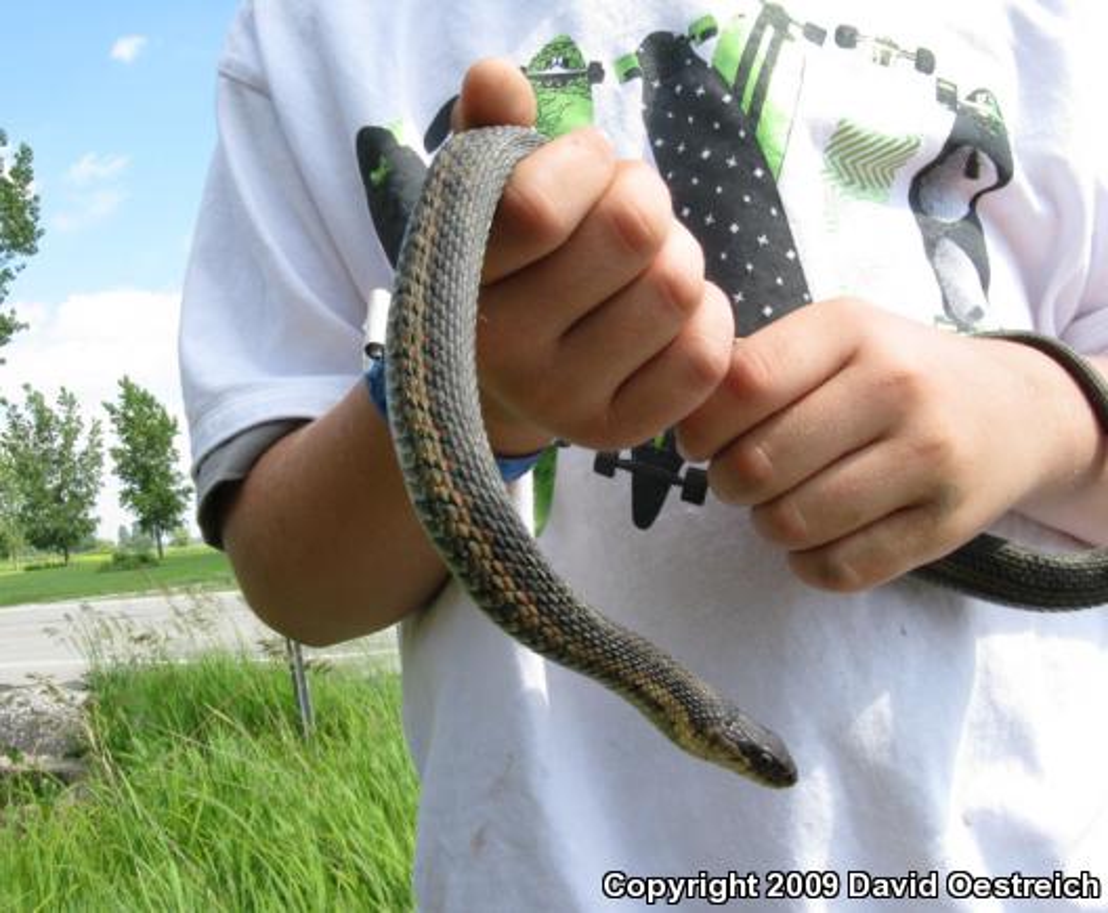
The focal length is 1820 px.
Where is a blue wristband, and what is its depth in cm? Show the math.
Location: (382, 406)
Endpoints: (366, 378), (529, 471)
Apparent size = sqrt((529 - 366)^2 + (471 - 378)^2) = 188 px
Physical size ≈ 5.3 cm
Depth = focal length * physical size / apparent size = 1820 * 5.3 / 188 = 51.3 cm
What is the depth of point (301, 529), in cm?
54.3
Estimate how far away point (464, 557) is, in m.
0.478
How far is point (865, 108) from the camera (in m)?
0.585
